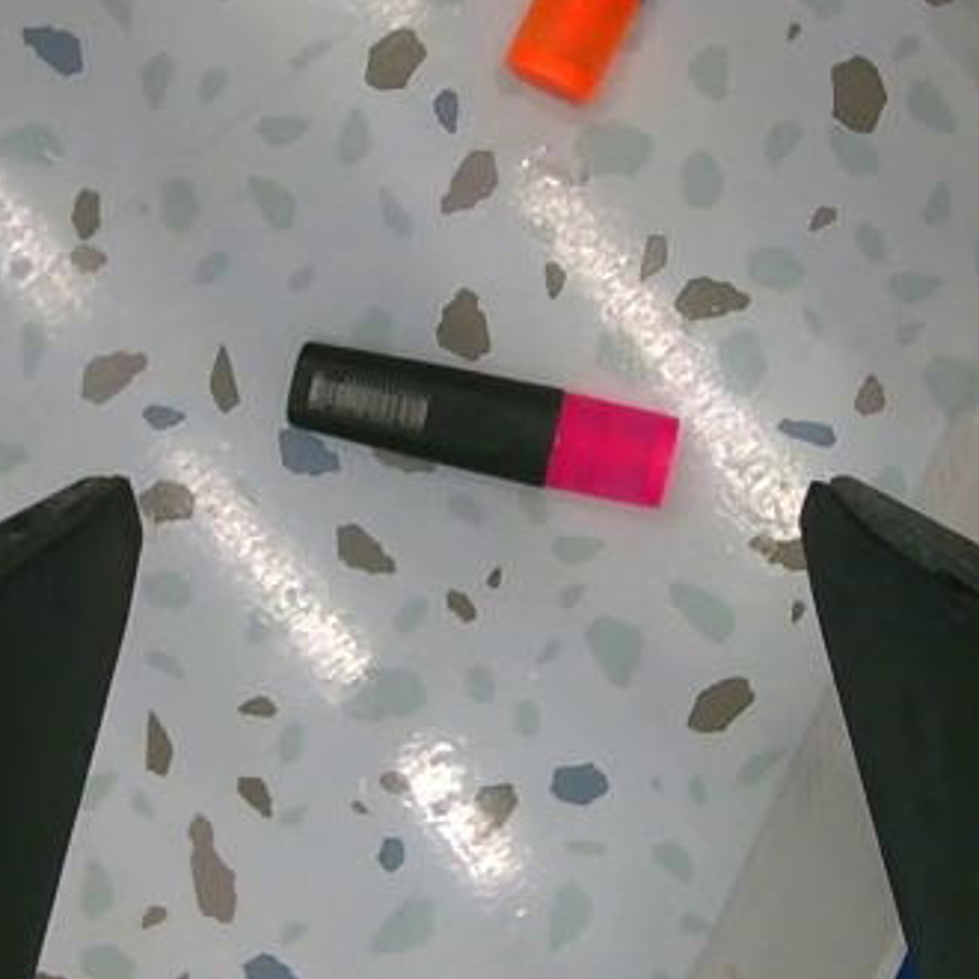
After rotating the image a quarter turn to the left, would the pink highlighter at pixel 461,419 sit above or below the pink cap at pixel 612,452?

Below.

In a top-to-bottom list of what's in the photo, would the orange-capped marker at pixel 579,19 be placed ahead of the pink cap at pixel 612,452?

Yes.

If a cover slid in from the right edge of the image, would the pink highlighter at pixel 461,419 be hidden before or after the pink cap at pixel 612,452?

After.

